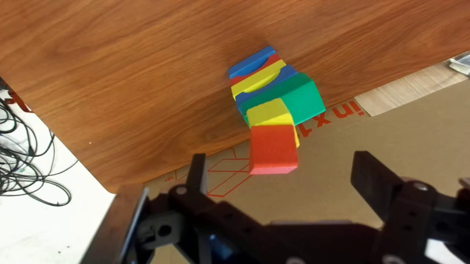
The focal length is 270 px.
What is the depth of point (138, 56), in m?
0.324
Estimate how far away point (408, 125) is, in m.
0.344
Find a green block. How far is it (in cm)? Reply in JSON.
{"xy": [297, 92], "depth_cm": 20.9}
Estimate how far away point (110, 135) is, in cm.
37.7
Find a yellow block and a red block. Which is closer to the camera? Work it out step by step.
Yellow block: at (263, 77), depth ≈ 27.1 cm
Red block: at (273, 149), depth ≈ 17.9 cm
Compare the depths: 17.9 < 27.1
Answer: red block
